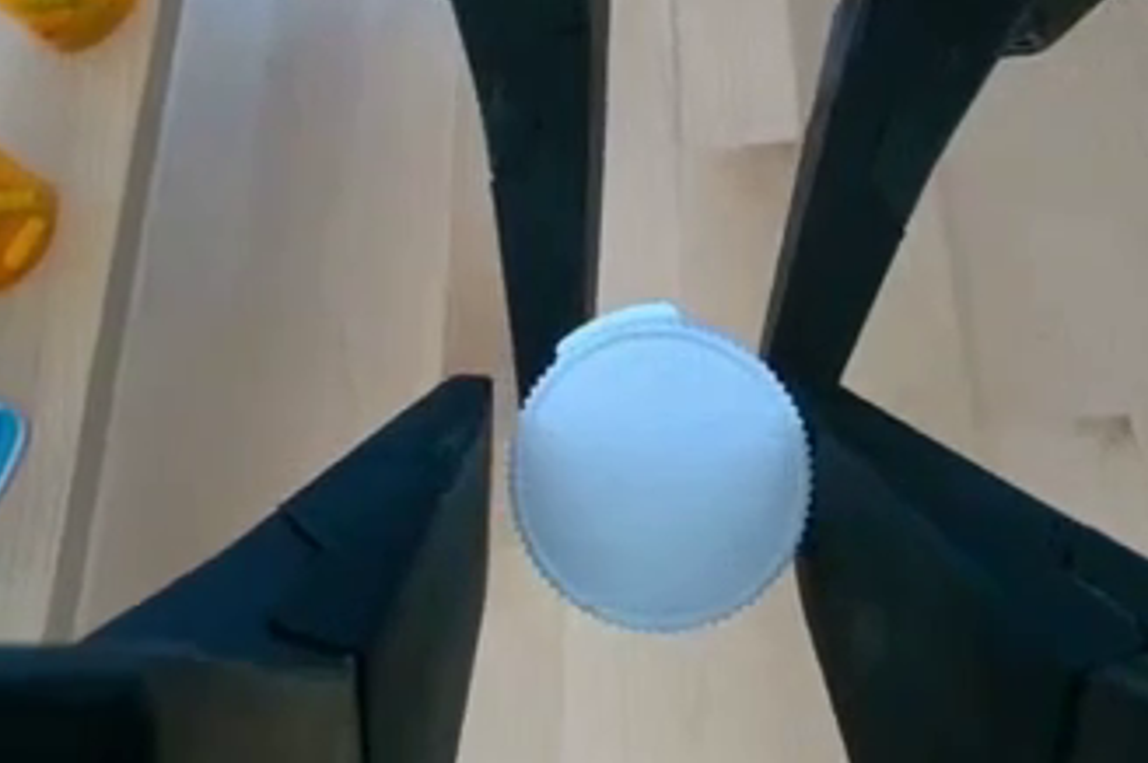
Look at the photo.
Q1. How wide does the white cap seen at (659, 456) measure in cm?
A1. About 2.6 centimetres.

